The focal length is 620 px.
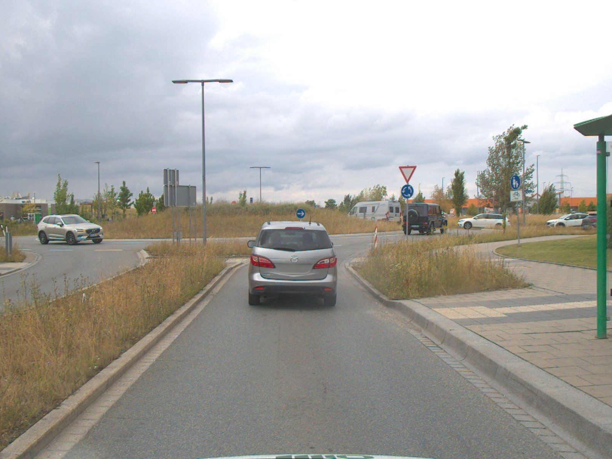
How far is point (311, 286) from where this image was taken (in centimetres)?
1137

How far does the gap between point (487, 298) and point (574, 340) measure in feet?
13.4

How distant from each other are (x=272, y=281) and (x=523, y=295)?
4539mm

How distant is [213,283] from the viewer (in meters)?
15.1

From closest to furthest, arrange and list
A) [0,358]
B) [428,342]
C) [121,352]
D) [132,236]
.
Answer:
[0,358] < [121,352] < [428,342] < [132,236]

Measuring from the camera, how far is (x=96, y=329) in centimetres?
701

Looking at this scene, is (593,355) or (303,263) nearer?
(593,355)

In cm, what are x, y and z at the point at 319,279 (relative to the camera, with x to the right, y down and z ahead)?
(26, 87, 1144)

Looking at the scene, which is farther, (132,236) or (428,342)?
(132,236)

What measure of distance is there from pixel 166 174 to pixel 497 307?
19143 mm

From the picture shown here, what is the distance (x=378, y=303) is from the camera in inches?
490

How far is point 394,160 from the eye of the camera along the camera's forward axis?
1066 inches

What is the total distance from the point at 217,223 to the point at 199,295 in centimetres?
2846

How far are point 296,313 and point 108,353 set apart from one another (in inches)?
191

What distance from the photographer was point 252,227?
131 feet

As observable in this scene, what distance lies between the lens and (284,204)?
1805 inches

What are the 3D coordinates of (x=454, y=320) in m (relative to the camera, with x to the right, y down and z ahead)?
(2.12, 1.25, 8.91)

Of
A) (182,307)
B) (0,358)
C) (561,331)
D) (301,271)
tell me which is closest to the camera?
(0,358)

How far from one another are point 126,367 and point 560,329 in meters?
5.30

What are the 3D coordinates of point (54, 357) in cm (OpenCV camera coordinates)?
(-238, 116, 580)

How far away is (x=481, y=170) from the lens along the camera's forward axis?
7564 cm

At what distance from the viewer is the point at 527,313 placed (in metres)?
9.31

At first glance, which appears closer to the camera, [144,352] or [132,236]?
[144,352]
